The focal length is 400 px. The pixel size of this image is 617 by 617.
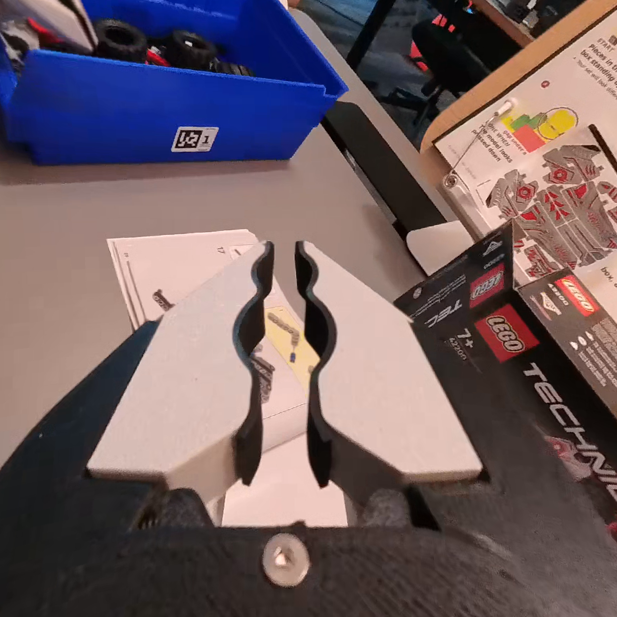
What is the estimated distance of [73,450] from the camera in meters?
0.066

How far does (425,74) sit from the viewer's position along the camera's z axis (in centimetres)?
309.9

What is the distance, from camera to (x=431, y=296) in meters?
0.356

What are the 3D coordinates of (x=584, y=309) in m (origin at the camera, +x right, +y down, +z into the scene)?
(0.188, -0.002, 0.290)

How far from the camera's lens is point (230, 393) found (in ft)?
0.252

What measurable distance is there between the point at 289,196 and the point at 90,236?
20.9cm

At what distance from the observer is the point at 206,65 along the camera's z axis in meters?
0.429

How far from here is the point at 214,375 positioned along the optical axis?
0.263ft

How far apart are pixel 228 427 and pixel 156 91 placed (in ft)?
0.977

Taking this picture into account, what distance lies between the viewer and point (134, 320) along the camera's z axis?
274 millimetres

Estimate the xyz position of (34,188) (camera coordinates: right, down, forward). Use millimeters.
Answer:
(-209, -93, 285)

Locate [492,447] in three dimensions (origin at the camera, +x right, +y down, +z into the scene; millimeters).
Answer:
(30, 23, 71)

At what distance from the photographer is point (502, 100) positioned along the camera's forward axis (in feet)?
1.242

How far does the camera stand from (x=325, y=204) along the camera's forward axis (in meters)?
0.448
